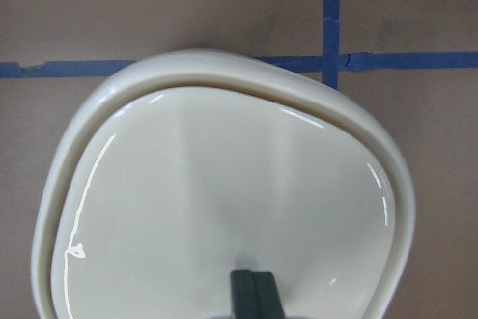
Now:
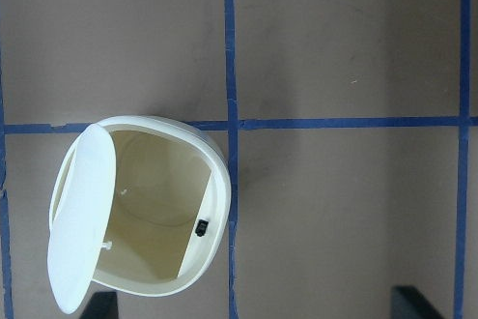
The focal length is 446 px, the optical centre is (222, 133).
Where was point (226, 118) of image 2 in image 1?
[320, 52]
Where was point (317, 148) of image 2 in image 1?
[463, 101]
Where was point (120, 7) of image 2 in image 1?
out of view
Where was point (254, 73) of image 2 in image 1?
out of view
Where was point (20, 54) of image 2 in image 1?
out of view
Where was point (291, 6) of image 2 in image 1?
out of view
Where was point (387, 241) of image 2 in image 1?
out of view
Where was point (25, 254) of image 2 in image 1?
out of view
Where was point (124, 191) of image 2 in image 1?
hidden
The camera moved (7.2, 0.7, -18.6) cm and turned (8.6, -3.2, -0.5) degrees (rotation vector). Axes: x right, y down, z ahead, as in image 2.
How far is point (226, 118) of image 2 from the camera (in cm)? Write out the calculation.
Same point in image 1: (320, 52)
Lens distortion: small
Corrected for the turn = (320, 52) rotated by (-8.6, 3.2, 0.5) degrees = (345, 120)
Shift in x = 345 - 226 = 119 px
Pixels from centre = 345 - 222 = 123 px
Depth = (focal length · move right - pixels from centre · move ahead) / shift = (446 · 7.2 - 123 · (-18.6)) / 119 = (3211.2 - (-2287.8)) / 119 = 5499 / 119 = 46.2 cm
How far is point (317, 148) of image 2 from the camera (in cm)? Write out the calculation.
Same point in image 1: (463, 101)
Lens distortion: small
Corrected for the turn = (463, 101) rotated by (-8.6, 3.2, 0.5) degrees = (496, 170)
Shift in x = 496 - 317 = 179 px
Pixels from centre = 496 - 222 = 274 px
Depth = (focal length · move right - pixels from centre · move ahead) / shift = (446 · 7.2 - 274 · (-18.6)) / 179 = (3211.2 - (-5096.4)) / 179 = 8307.6 / 179 = 46.4 cm
